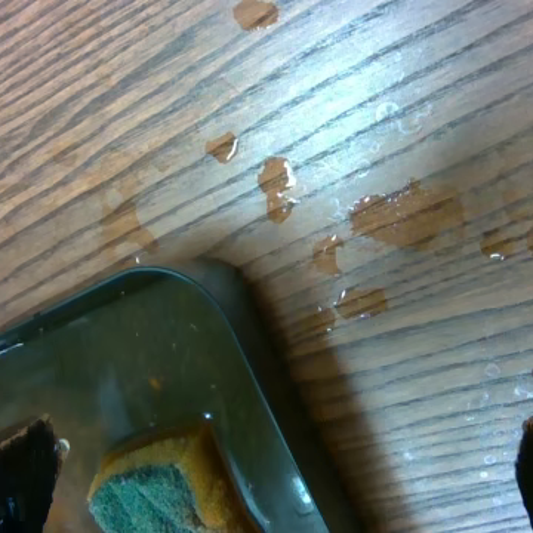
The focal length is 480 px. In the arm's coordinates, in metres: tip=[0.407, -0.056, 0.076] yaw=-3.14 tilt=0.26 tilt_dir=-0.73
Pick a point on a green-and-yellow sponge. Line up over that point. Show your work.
Green-and-yellow sponge: pixel (160, 489)
Spot straight below the gripper: (332, 306)
Gap right in the picture ≈ -0.059 m
Gap up in the picture ≈ -0.067 m
Picture right, in the arm's axes = (cos(yaw), sin(yaw)) = (cos(-3.14), sin(-3.14)) = (-1.000, -0.002)
Picture up, in the arm's axes = (-sin(yaw), cos(yaw)) = (0.002, -1.000)
Move = gap right × picture right + gap up × picture up = -0.059 × (-1.000, -0.002) + (-0.067) × (0.002, -1.000) = (0.059, 0.067) m
Goal = tip + move = (0.407, -0.056) + (0.059, 0.067) = (0.466, 0.011) m
Distance to move = √(0.059² + 0.067²) = 0.089 m
Lined up to begin with (within 0.02 m)? 0.089 ≥ 0.02, so no
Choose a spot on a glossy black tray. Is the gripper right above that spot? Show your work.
Glossy black tray: pixel (39, 356)
Spot straight below the gripper: (332, 306)
Gap right in the picture ≈ -0.124 m
Gap up in the picture ≈ -0.032 m
Picture right, in the arm's axes = (cos(yaw), sin(yaw)) = (cos(-3.14), sin(-3.14)) = (-1.000, -0.002)
Picture up, in the arm's axes = (-sin(yaw), cos(yaw)) = (0.002, -1.000)
Move = gap right × picture right + gap up × picture up = -0.124 × (-1.000, -0.002) + (-0.032) × (0.002, -1.000) = (0.124, 0.032) m
Goal = tip + move = (0.407, -0.056) + (0.124, 0.032) = (0.531, -0.024) m
Distance to move = √(0.124² + 0.032²) = 0.128 m
Lined up (within 0.02 m)? 0.128 ≥ 0.02, so no
